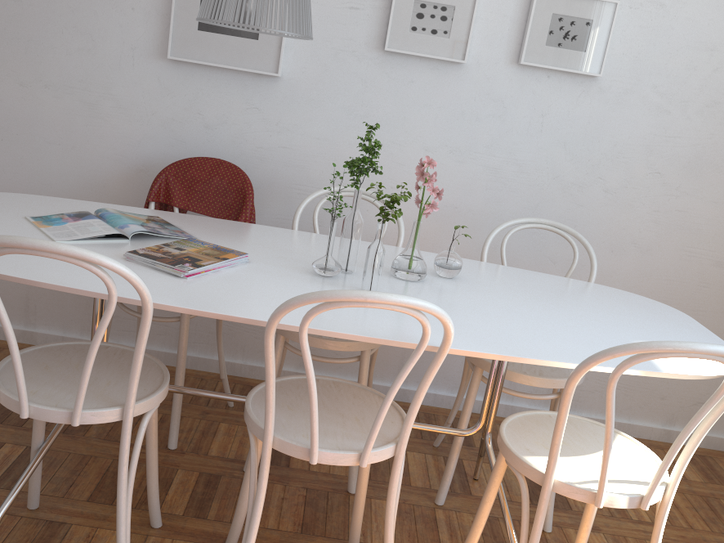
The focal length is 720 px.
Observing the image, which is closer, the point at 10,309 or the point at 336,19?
the point at 336,19

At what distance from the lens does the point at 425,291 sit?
1.97 meters

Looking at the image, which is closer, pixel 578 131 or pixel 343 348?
pixel 343 348

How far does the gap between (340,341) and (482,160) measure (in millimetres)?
1061

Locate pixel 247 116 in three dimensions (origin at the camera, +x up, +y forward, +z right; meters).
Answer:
(0.61, 2.82, -0.45)

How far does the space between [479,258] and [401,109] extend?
2.23 ft

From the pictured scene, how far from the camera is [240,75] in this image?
9.11 ft

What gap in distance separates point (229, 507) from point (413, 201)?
4.50 feet

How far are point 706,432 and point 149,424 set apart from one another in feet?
4.40

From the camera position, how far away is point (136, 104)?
280cm

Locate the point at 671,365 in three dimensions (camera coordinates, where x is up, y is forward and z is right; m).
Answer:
(-0.22, 1.71, 0.72)

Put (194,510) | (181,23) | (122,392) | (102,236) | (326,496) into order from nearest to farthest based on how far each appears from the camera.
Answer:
(122,392), (102,236), (194,510), (326,496), (181,23)

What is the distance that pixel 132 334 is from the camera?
10.0ft

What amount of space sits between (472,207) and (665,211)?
0.77 metres

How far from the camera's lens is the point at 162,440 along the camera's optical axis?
2.48 meters

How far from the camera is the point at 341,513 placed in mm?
2255

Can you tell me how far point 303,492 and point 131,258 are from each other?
39.1 inches

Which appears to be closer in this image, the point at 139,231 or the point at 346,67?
the point at 139,231

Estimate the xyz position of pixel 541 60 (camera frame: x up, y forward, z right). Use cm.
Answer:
(79, 273, 67)

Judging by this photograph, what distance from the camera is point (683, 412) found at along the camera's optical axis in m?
3.15

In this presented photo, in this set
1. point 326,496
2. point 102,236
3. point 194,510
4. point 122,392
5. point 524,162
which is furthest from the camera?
point 524,162

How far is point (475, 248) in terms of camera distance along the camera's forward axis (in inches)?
117

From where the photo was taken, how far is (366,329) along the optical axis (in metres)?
1.60
